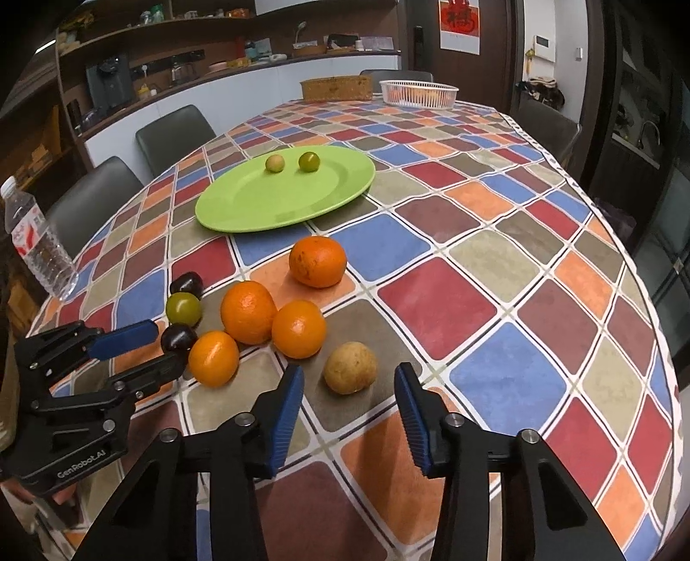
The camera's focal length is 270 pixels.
Wedging a spacer between the tan round fruit at 350,367 and the green fruit at 183,306, should it be placed just left or right of the tan round fruit at 350,367 in the image?
Left.
Suppose the green fruit at 183,306 gets towed away from the tan round fruit at 350,367. Which side of the green fruit at 183,306 is at the front, left or right?
Left.
